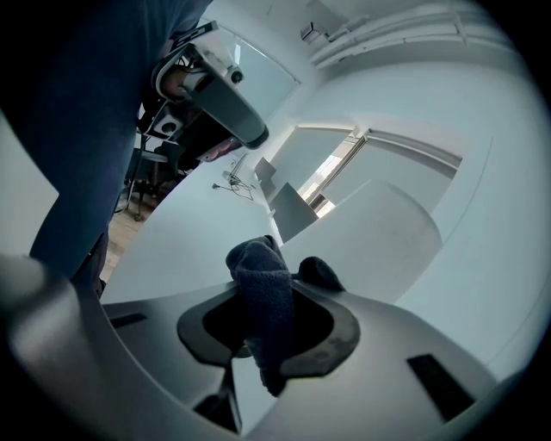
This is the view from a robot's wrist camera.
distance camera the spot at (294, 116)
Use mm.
1839 millimeters

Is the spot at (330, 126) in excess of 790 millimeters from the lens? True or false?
true

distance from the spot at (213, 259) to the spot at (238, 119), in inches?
15.4 inches

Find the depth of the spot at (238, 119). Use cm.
8.7 centimeters

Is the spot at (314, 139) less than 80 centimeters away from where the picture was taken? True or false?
false

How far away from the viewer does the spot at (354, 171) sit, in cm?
86.4 centimeters

